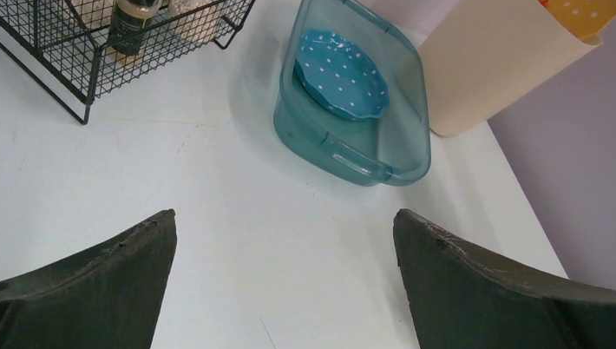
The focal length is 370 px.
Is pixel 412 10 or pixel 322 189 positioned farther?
pixel 412 10

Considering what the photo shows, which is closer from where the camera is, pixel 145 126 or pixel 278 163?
pixel 145 126

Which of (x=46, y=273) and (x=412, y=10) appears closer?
(x=46, y=273)

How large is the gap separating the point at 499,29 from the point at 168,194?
57.5 cm

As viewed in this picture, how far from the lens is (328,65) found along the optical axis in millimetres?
659

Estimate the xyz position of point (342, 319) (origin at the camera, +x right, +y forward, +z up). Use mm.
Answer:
(39, 439, -169)

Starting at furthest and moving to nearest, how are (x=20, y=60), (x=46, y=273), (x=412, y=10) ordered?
(x=412, y=10), (x=20, y=60), (x=46, y=273)

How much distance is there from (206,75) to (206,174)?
156mm

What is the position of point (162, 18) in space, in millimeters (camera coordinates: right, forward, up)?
(-179, 447, 192)

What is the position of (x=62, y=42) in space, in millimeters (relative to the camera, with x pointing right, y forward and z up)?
(-272, 394, 145)

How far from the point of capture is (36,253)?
0.998ft

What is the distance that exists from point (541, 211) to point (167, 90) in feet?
2.714

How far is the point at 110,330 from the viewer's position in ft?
0.300

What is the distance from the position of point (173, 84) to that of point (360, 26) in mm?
398

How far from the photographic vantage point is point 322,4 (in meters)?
0.659

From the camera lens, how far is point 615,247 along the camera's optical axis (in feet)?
2.469

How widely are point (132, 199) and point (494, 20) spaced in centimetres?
61.0

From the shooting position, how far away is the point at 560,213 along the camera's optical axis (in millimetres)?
830

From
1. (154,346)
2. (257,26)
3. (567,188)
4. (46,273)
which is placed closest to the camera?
(46,273)

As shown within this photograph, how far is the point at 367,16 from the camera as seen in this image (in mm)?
701

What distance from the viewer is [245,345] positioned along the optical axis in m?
0.363

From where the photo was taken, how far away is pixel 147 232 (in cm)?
11.6

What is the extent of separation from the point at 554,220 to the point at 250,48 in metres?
0.740
